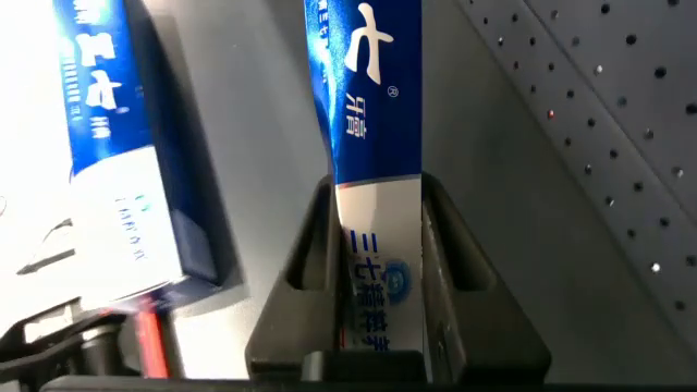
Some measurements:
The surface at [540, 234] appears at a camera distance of 25.6 cm.
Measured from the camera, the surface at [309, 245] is 9.7 cm away.
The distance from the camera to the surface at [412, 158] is 10.1 cm.
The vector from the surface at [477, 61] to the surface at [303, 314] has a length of 29.3 cm.
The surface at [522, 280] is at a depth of 24.2 cm.
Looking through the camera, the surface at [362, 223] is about 10.1 cm away.
